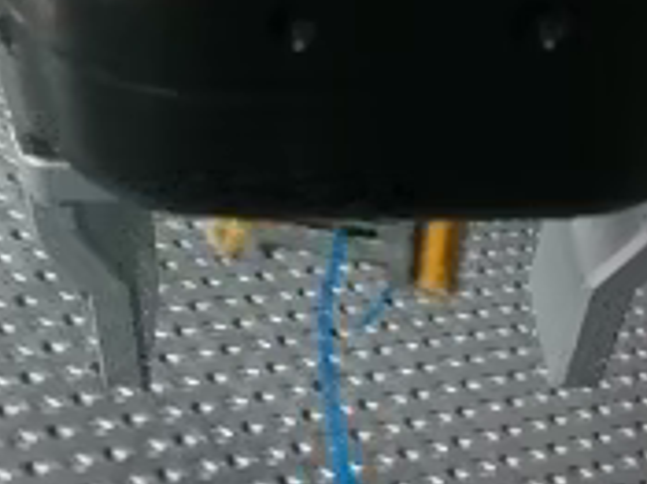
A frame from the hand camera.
1. Estimate the camera's range to the spot at (375,301). I need it in cm. Just the number.
51.4
2. Are the camera and the spot at (79,397) more than 18 centimeters apart?
Yes
3. Estimate the distance between the camera and the spot at (157,482). I need it in cm. Just the number.
37.4
4. If I drew a straight line from the spot at (79,397) to the spot at (626,404), how long would it be? I need it in cm. Just the number.
25.4
5. For this image, is the camera closer to the spot at (208,404) or not, when compared with the spot at (626,404)?
Yes
6. What depth would a depth sensor at the camera report for the spot at (208,319)? I need it in cm. Just the number.
46.1
